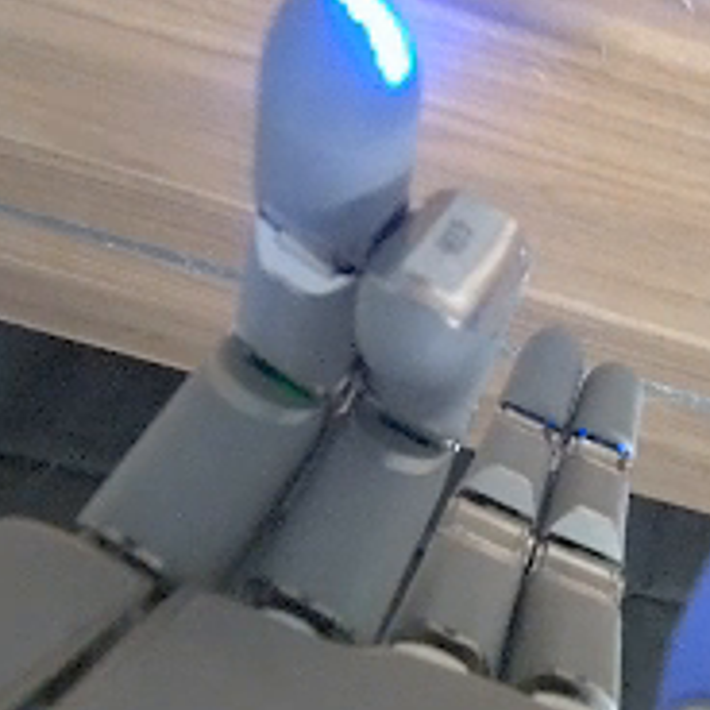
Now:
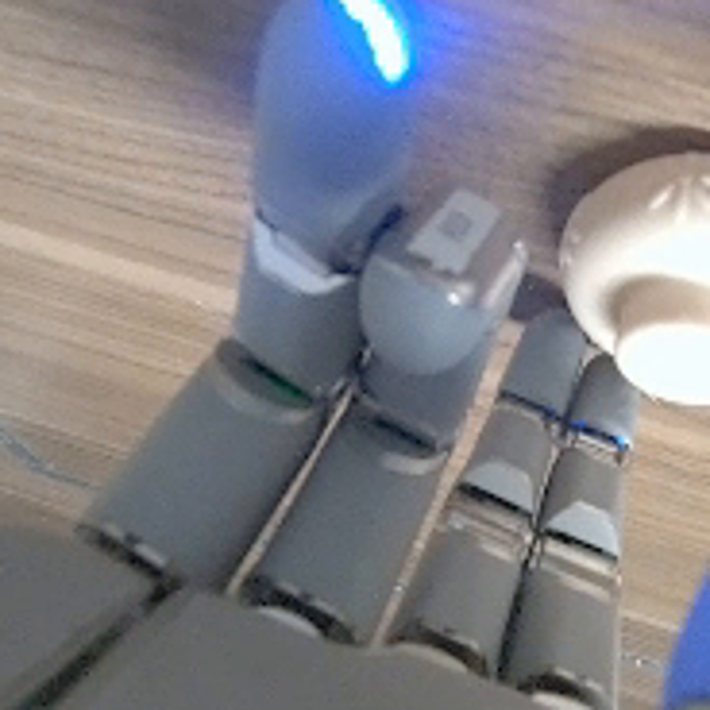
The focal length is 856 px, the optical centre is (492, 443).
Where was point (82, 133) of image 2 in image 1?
out of view
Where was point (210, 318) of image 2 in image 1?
out of view
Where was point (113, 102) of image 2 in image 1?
out of view
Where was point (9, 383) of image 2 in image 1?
out of view
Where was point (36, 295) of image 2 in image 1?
out of view
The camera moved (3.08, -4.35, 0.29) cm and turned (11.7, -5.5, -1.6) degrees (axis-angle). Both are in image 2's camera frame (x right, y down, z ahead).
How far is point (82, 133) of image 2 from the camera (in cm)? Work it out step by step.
Match in image 1: out of view, so can't triangulate
Estimated depth: about 18.9 cm
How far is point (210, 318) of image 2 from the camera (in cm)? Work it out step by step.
Match in image 1: out of view, so can't triangulate
Estimated depth: about 25.2 cm
